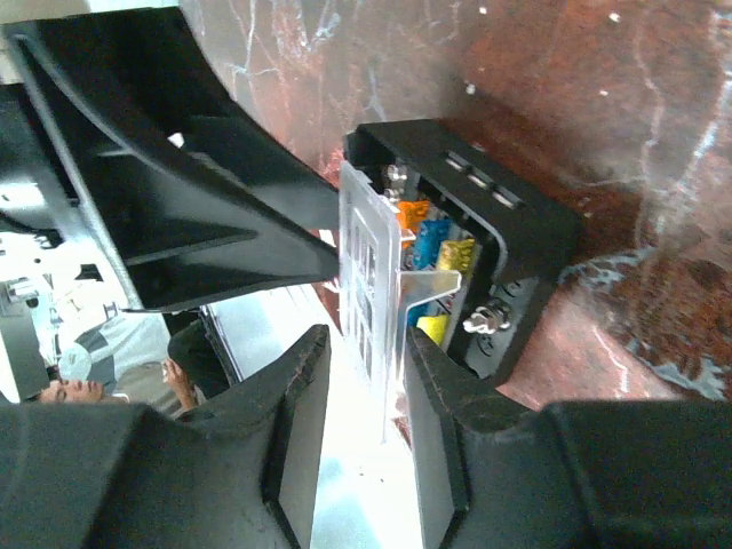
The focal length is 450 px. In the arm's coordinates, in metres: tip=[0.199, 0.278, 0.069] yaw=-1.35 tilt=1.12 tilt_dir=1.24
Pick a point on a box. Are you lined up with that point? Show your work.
Box: pixel (525, 230)
Where the gripper would land if lowered vertically: (375, 326)
Error right in the picture ≈ 0.032 m
Error up in the picture ≈ 0.037 m
Picture right, in the arm's axes = (cos(yaw), sin(yaw)) = (cos(-1.35), sin(-1.35)) = (0.219, -0.976)
Picture up, in the arm's axes = (-sin(yaw), cos(yaw)) = (0.976, 0.219)
Move = error right · picture right + error up · picture up = 0.032 · (0.219, -0.976) + 0.037 · (0.976, 0.219) = (0.043, -0.023) m
Target = tip + move = (0.199, 0.278) + (0.043, -0.023) = (0.242, 0.255) m
Distance to move = √(0.043² + (-0.023)²) = 0.049 m
Lined up (within 0.02 m)? 0.049 ≥ 0.02, so no
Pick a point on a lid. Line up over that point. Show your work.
Lid: pixel (364, 246)
Where the gripper would land if lowered vertically: (375, 326)
Error right in the picture ≈ -0.014 m
Error up in the picture ≈ 0.024 m
Picture right, in the arm's axes = (cos(yaw), sin(yaw)) = (cos(-1.35), sin(-1.35)) = (0.219, -0.976)
Picture up, in the arm's axes = (-sin(yaw), cos(yaw)) = (0.976, 0.219)
Move = error right · picture right + error up · picture up = -0.014 · (0.219, -0.976) + 0.024 · (0.976, 0.219) = (0.020, 0.019) m
Target = tip + move = (0.199, 0.278) + (0.020, 0.019) = (0.219, 0.297) m
Distance to move = √(0.020² + 0.019²) = 0.028 m
Lined up to begin with (within 0.02 m)? 0.028 ≥ 0.02, so no
